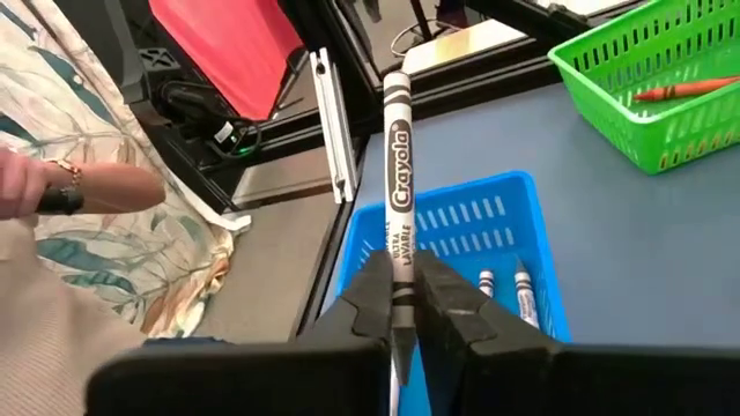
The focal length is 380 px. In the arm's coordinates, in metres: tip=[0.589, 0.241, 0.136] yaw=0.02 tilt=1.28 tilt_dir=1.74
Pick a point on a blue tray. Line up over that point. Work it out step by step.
Blue tray: pixel (479, 217)
Spot straight below the gripper: (406, 270)
Gap right in the picture ≈ 0.018 m
Gap up in the picture ≈ 0.105 m
Picture right, in the arm's axes = (cos(yaw), sin(yaw)) = (cos(0.02), sin(0.02)) = (1.000, 0.020)
Picture up, in the arm's axes = (-sin(yaw), cos(yaw)) = (-0.020, 1.000)
Move = gap right × picture right + gap up × picture up = 0.018 × (1.000, 0.020) + 0.105 × (-0.020, 1.000) = (0.016, 0.105) m
New position = tip + move = (0.589, 0.241) + (0.016, 0.105) = (0.605, 0.346) m
Distance to move = √(0.016² + 0.105²) = 0.106 m
Lined up before the move (within 0.02 m)? 0.106 ≥ 0.02, so no
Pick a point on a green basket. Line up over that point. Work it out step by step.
Green basket: pixel (668, 45)
Spot straight below the gripper: (406, 270)
Gap right in the picture ≈ 0.186 m
Gap up in the picture ≈ 0.215 m
Picture right, in the arm's axes = (cos(yaw), sin(yaw)) = (cos(0.02), sin(0.02)) = (1.000, 0.020)
Picture up, in the arm's axes = (-sin(yaw), cos(yaw)) = (-0.020, 1.000)
Move = gap right × picture right + gap up × picture up = 0.186 × (1.000, 0.020) + 0.215 × (-0.020, 1.000) = (0.182, 0.219) m
New position = tip + move = (0.589, 0.241) + (0.182, 0.219) = (0.771, 0.460) m
Distance to move = √(0.182² + 0.219²) = 0.285 m
Lined up before the move (within 0.02 m)? 0.285 ≥ 0.02, so no
